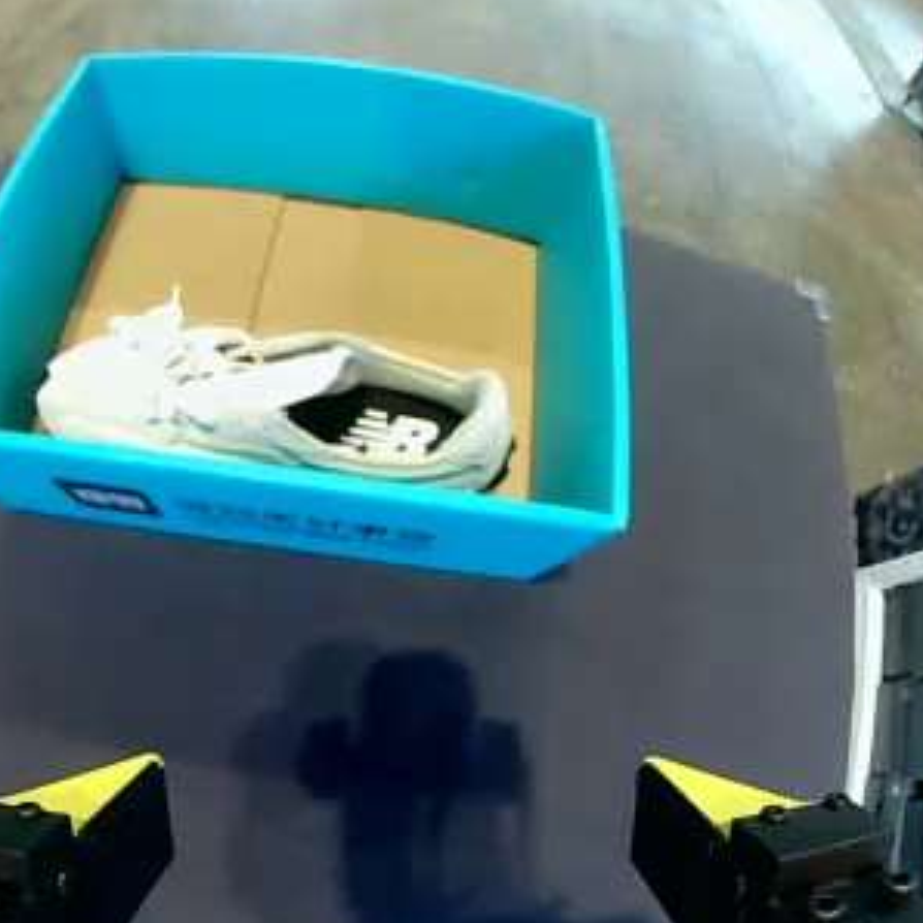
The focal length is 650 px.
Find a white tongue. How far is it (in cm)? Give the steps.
Location: (283, 382)
Edges: (191, 403), (349, 368)
Apparent size = sqrt((349 - 191)^2 + (403 - 368)^2) = 162 px
Actual size: about 8.4 cm
Distance from the camera = focal length * actual size / apparent size = 650 * 8.4 / 162 = 33.7 cm
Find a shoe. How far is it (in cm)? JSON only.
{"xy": [428, 419], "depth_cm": 39.1}
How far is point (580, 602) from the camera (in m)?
0.43
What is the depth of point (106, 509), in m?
0.36
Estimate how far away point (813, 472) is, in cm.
49.6
